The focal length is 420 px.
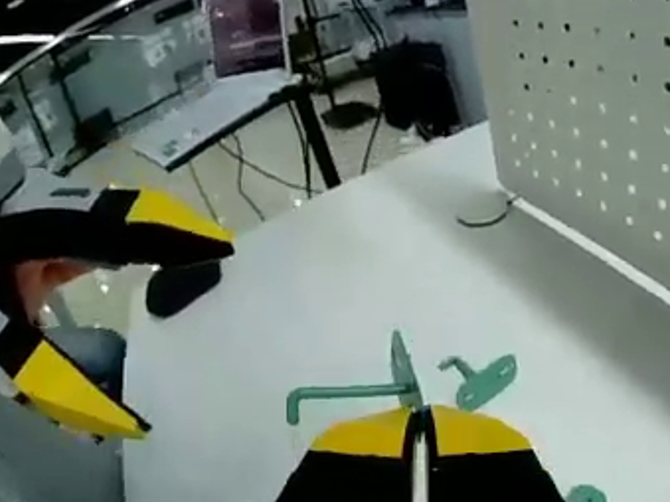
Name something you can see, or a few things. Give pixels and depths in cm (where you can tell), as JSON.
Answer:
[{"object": "green hook assembly", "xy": [342, 392]}, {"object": "white table", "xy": [315, 299], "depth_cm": 37.0}]

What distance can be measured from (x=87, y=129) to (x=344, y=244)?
6229 millimetres

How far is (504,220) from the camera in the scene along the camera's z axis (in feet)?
1.19

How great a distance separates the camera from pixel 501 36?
27.3 centimetres

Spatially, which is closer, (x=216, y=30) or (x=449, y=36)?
(x=216, y=30)

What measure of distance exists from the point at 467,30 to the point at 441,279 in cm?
208.3

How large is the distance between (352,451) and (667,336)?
24.1 centimetres

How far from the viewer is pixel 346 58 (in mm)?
4320

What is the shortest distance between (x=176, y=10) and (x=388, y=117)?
13.383 ft

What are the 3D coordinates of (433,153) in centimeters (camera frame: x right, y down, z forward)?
(12.6, -12.7, 52.0)

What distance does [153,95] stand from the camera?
5163mm

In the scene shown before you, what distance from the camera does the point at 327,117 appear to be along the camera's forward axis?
341.1 cm

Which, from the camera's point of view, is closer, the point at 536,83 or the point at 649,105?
the point at 649,105

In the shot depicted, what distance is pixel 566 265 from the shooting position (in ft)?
0.95

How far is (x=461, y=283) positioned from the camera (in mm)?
321

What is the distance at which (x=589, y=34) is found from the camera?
7.48 inches

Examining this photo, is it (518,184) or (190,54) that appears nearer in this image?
(518,184)

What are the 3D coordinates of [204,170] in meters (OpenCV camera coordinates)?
(-1.203, -0.693, 3.622)
